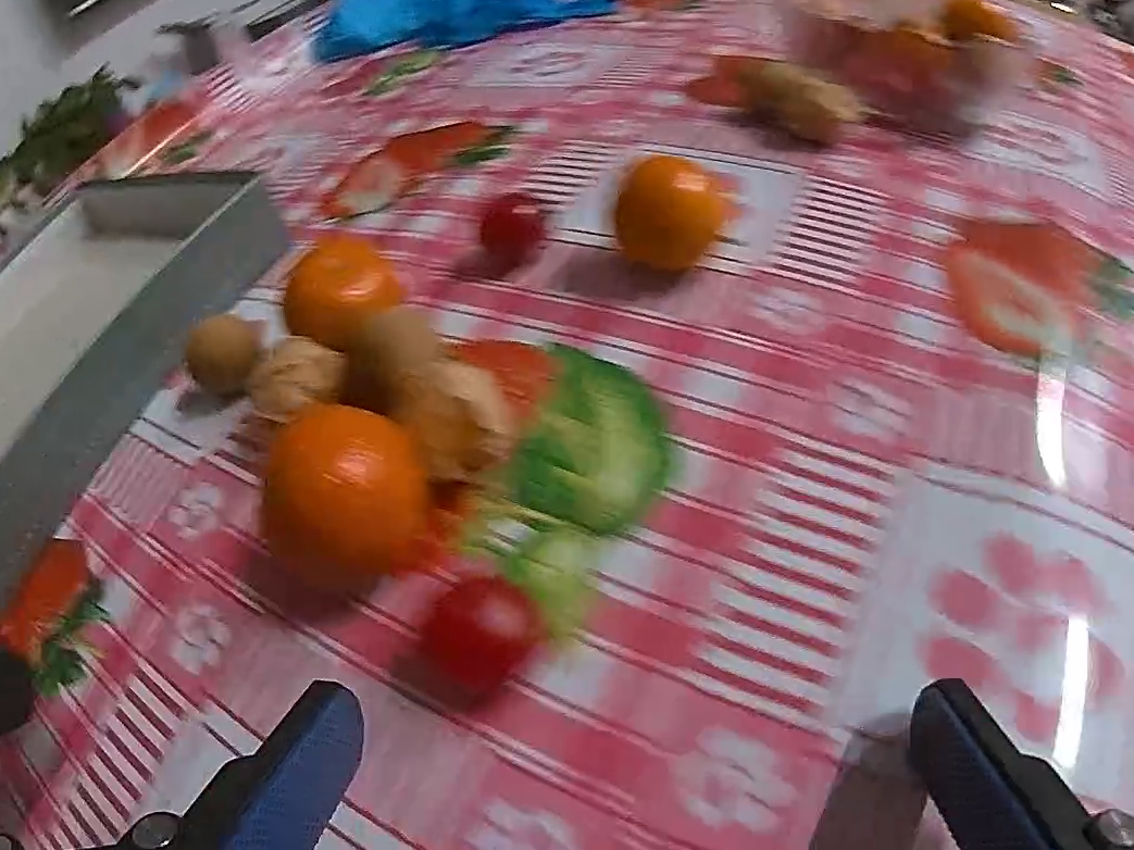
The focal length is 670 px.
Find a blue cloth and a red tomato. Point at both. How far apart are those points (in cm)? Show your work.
Blue cloth: at (370, 19), depth ≈ 37.9 cm
Red tomato: at (485, 627), depth ≈ 11.7 cm
Difference in the image plane ≈ 42.3 cm
Depth difference = 37.9 − 11.7 = 26.2 cm
Total distance = √(difference in the image plane² + depth difference²) = √(42.3² + 26.2²) = 49.8 cm
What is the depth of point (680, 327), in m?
0.179
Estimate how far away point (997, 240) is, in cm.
19.3
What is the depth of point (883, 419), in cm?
15.5
